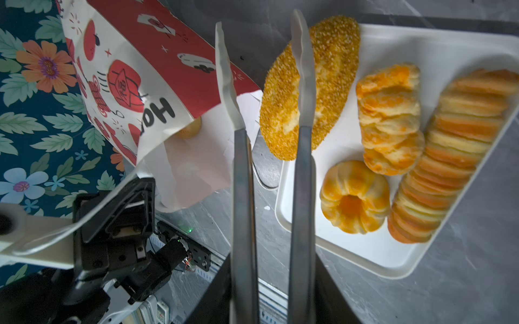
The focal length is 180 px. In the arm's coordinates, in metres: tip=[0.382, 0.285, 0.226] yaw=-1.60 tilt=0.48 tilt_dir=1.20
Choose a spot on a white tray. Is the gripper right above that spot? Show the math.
White tray: pixel (447, 53)
Where the gripper would land: (330, 151)
Gap right in the image ≈ 0.107 m
Gap up in the image ≈ 0.115 m
Image right, in the arm's axes = (cos(yaw), sin(yaw)) = (cos(-1.60), sin(-1.60)) = (-0.029, -1.000)
Image up, in the arm's axes = (-sin(yaw), cos(yaw)) = (1.000, -0.029)
Move = gap right * image right + gap up * image up = 0.107 * (-0.029, -1.000) + 0.115 * (1.000, -0.029) = (0.112, -0.110) m
New position = tip + move = (0.382, 0.285) + (0.112, -0.110) = (0.494, 0.175) m
Length of the move = sqrt(0.112^2 + (-0.110)^2) = 0.157 m
Lined up (within 0.02 m)? 0.157 >= 0.02, so no
